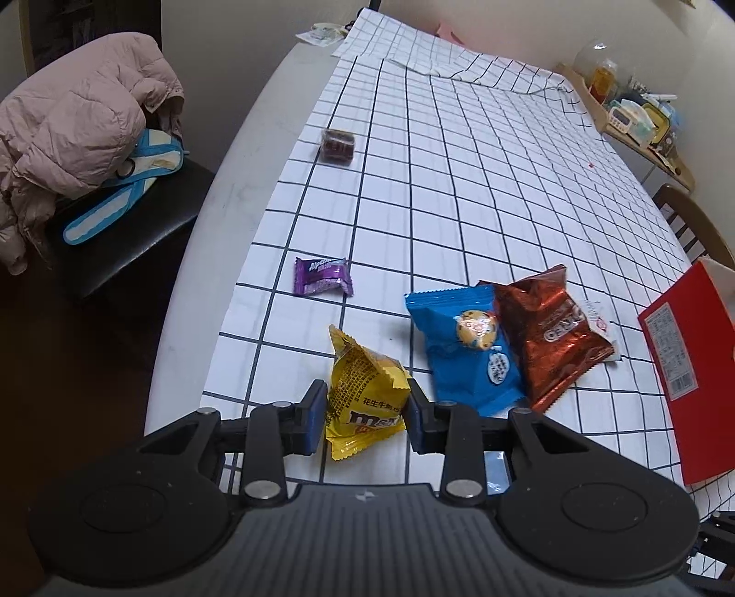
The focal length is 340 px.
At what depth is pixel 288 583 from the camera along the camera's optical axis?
0.038 metres

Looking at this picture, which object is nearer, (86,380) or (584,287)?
(584,287)

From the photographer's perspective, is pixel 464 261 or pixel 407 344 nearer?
pixel 407 344

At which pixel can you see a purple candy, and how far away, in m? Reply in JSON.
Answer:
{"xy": [322, 276], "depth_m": 0.230}

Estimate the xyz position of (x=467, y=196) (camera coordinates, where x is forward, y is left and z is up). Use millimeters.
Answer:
(333, -107, 114)

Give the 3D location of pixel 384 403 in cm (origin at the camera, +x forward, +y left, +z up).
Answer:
(13.4, -0.8, -3.9)

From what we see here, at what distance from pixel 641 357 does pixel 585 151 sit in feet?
1.598

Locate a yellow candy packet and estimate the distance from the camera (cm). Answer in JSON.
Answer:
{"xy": [365, 395], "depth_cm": 13.5}

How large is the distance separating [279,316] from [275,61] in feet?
3.252

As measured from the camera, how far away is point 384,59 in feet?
1.769

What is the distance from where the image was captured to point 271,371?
0.195 meters

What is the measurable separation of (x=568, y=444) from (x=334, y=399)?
98 mm

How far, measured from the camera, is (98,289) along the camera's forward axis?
0.511 m

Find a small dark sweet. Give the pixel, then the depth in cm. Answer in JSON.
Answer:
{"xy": [339, 146], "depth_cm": 30.1}

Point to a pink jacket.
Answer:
(74, 124)

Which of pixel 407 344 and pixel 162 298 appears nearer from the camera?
pixel 407 344

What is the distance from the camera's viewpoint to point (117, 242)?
560 mm

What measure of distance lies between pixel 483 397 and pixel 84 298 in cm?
67.9

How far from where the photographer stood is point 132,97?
52.9cm

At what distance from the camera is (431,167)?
348mm

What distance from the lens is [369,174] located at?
0.316 meters
